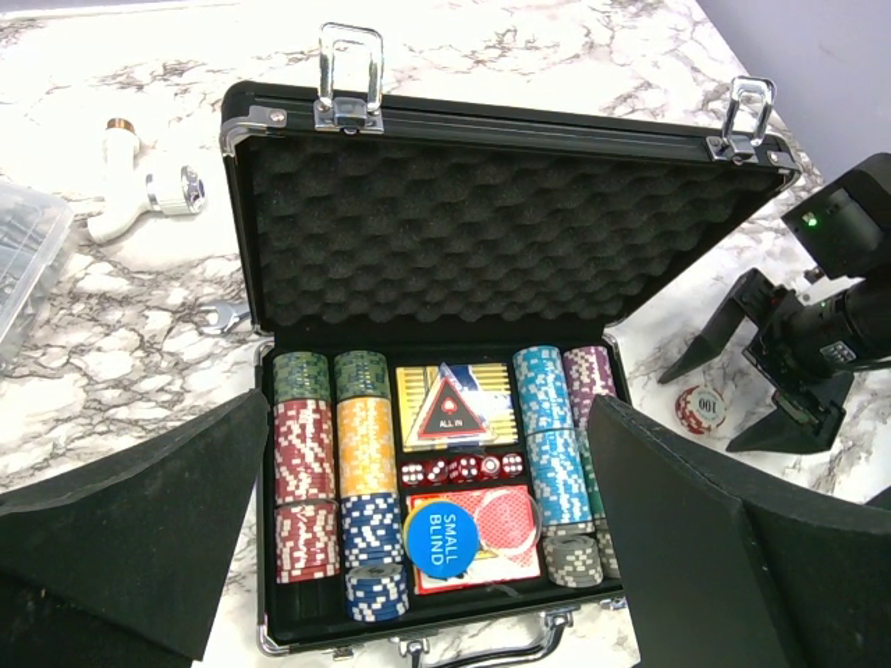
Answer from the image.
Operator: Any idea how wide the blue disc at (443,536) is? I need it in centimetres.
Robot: Approximately 4.9 centimetres.
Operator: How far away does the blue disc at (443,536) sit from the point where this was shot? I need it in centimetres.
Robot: Looks like 37.2 centimetres.
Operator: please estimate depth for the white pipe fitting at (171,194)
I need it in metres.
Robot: It's about 0.426 metres away.
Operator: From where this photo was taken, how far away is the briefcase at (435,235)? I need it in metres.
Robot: Its depth is about 0.323 metres.
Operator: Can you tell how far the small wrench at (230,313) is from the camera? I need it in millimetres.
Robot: 432 millimetres from the camera.
